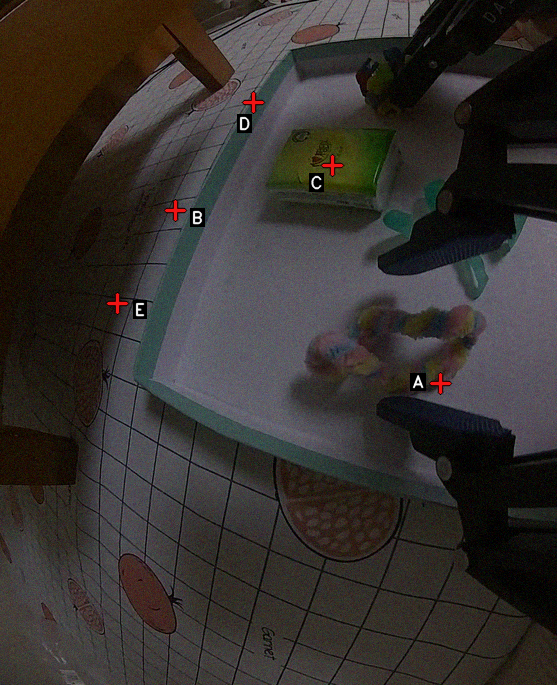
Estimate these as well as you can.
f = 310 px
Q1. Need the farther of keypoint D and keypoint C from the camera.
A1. keypoint D

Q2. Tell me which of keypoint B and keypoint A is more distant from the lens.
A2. keypoint B

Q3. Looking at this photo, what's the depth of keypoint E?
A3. approximately 24.0 cm

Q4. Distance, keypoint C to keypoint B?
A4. approximately 14.8 cm

